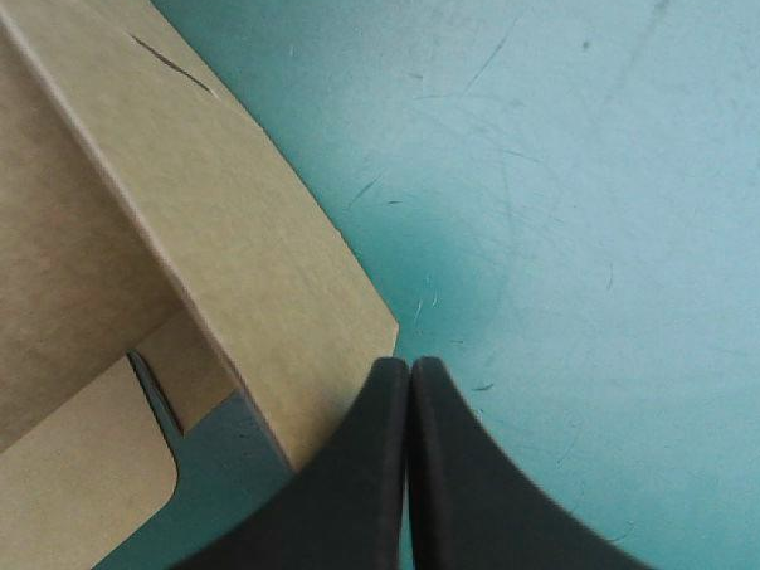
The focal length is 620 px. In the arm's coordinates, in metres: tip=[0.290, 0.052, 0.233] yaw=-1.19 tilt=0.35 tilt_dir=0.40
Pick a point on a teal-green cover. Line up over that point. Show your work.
Teal-green cover: pixel (604, 155)
Going straight down, the gripper lands at: (405, 307)
Gap right in the image ≈ 0.084 m
Gap up in the image ≈ 0.068 m
Image right, in the arm's axes = (cos(yaw), sin(yaw)) = (cos(-1.19), sin(-1.19)) = (0.372, -0.928)
Image up, in the arm's axes = (-sin(yaw), cos(yaw)) = (0.928, 0.372)
Move = gap right * image right + gap up * image up = 0.084 * (0.372, -0.928) + 0.068 * (0.928, 0.372) = (0.094, -0.053) m
New position = tip + move = (0.290, 0.052) + (0.094, -0.053) = (0.384, -0.001) m
Length of the move = sqrt(0.094^2 + (-0.053)^2) = 0.108 m
Lined up before the move (within 0.02 m)? 0.108 >= 0.02, so no
